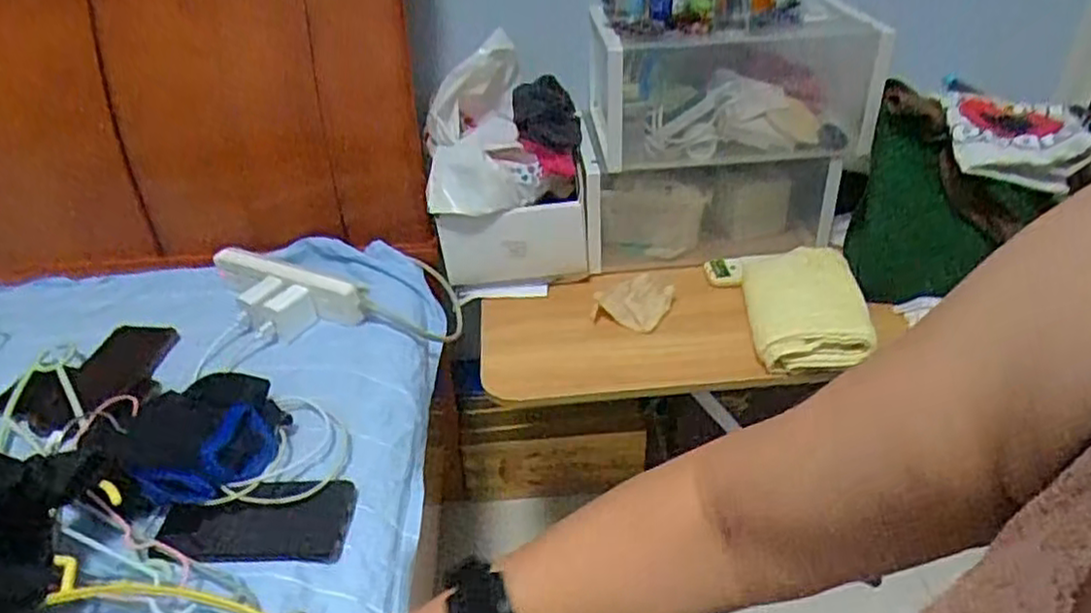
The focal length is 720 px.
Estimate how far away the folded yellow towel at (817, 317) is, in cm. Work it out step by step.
Opposite edges: (745, 311), (869, 311)
Real size ≈ 14.8 cm
Size in pixels = 869 - 745 = 124 px
Distance = focal length * real size / size in pixels = 720 * 14.8 / 124 = 85.9 cm
